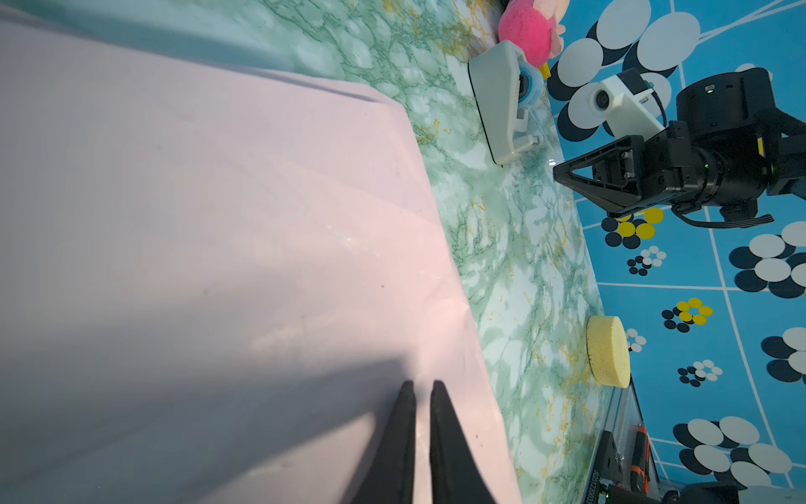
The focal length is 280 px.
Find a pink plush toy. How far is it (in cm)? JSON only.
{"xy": [530, 28], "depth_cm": 36.0}
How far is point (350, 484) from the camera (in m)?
0.08
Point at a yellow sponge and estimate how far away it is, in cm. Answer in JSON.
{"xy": [608, 352], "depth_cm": 42.4}
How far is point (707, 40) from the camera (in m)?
0.43
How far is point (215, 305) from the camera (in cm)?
6.1
